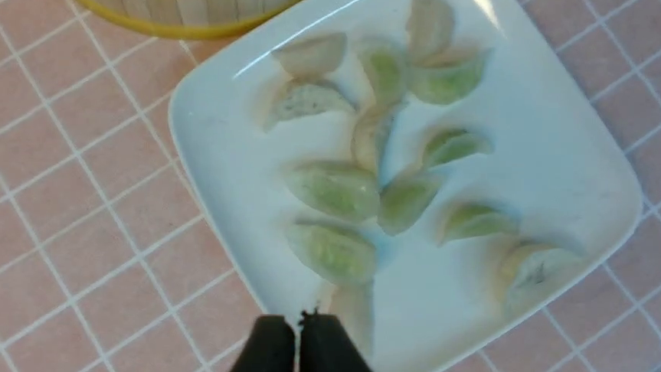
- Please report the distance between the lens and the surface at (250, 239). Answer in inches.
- It's 16.8 inches away.
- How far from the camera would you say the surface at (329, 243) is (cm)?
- The surface at (329, 243) sits about 42.2 centimetres away.
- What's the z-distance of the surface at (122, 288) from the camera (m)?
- It's 0.417 metres away.
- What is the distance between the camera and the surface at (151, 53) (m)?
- Estimated at 0.452 metres.
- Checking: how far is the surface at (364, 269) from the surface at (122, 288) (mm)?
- Looks like 149 millimetres.
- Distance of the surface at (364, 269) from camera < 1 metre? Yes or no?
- yes
